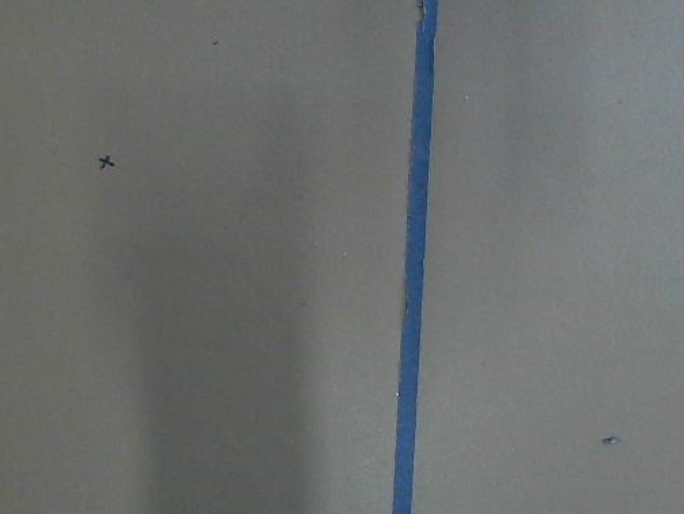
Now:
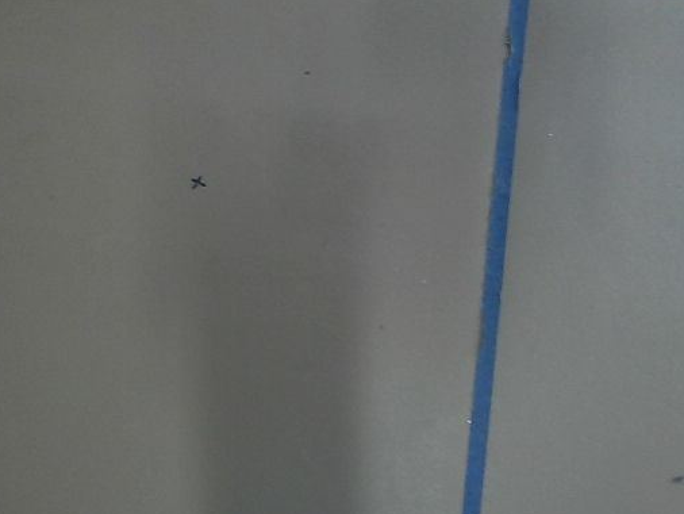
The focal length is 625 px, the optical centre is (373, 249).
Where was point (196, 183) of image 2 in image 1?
[105, 163]
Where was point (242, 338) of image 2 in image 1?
[162, 320]
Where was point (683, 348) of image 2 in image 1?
[608, 310]
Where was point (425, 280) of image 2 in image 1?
[346, 252]
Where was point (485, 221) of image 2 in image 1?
[405, 189]
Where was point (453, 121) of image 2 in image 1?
[368, 87]
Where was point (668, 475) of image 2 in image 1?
[598, 438]
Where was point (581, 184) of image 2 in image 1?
[501, 148]
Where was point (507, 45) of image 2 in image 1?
[420, 7]
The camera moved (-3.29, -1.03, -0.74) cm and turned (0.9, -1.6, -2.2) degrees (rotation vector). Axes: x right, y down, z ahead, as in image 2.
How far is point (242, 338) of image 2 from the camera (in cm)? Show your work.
Same point in image 1: (162, 320)
Lens distortion: small
With the camera's turn undone = (162, 320) rotated by (-0.9, 1.6, 2.2) degrees = (178, 322)
Parallax in x = 178 - 242 = -64 px
Pixels from centre = 178 - 373 = -195 px
Depth = (focal length * move right - pixels from centre * move ahead) / parallax = (625 * (-3.29) - (-195) * (-0.74)) / (-64) = (-2056.25 - 144.3) / (-64) = -2200.55 / (-64) = 34.4 cm
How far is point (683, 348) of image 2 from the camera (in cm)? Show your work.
Same point in image 1: (608, 310)
Lens distortion: small
With the camera's turn undone = (608, 310) rotated by (-0.9, 1.6, 2.2) degrees = (626, 330)
Parallax in x = 626 - 683 = -57 px
Pixels from centre = 626 - 373 = 253 px
Depth = (focal length * move right - pixels from centre * move ahead) / parallax = (625 * (-3.29) - 253 * (-0.74)) / (-57) = (-2056.25 - (-187.22)) / (-57) = -1869.03 / (-57) = 32.8 cm
